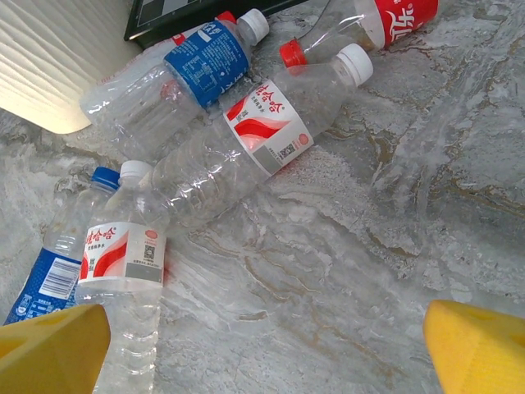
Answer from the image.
L/R of the blue-labelled bottle located at (47, 291) w.r.t. gripper - Left.
range to the red-capped bottle located at (371, 24) from gripper tips - 263 mm.
TCP to the blue-labelled bottle located at (47, 291) along tool axis - 154 mm.
